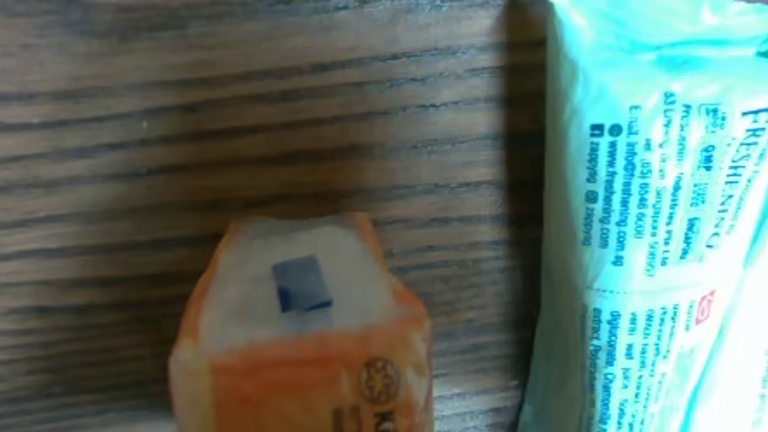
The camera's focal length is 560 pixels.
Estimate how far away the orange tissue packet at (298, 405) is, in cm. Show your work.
Physical size ≈ 2.7 cm
Edges: (176, 410), (432, 401)
Size in pixels = √((432 - 176)² + (410 - 401)²) = 256 px
Depth = focal length × physical size / size in pixels = 560 × 2.7 / 256 = 5.9 cm
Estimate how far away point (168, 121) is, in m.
0.09
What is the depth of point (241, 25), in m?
0.09
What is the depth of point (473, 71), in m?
0.09
